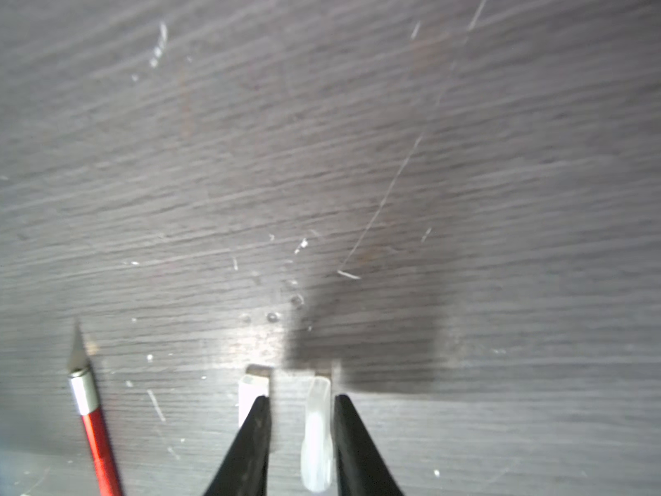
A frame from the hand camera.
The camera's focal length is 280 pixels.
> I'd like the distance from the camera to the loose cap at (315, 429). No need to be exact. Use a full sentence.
The camera is separated from the loose cap at (315, 429) by 11 centimetres.
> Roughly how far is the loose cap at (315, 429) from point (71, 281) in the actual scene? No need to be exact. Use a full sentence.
The distance of the loose cap at (315, 429) from point (71, 281) is about 12 centimetres.
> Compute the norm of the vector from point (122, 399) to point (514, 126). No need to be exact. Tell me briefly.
The distance from point (122, 399) to point (514, 126) is 19 centimetres.
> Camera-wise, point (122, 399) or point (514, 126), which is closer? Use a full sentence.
For point (122, 399) versus point (514, 126), closer to the camera is point (514, 126).
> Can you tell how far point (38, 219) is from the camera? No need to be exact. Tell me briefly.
Looking through the camera, point (38, 219) is about 11 centimetres away.
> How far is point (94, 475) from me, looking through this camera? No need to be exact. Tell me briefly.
The depth of point (94, 475) is 15 centimetres.
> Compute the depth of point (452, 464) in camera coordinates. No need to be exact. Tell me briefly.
The camera sees point (452, 464) at a depth of 11 centimetres.
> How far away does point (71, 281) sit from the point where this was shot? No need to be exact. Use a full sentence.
From the look of it, point (71, 281) is 11 centimetres from the camera.
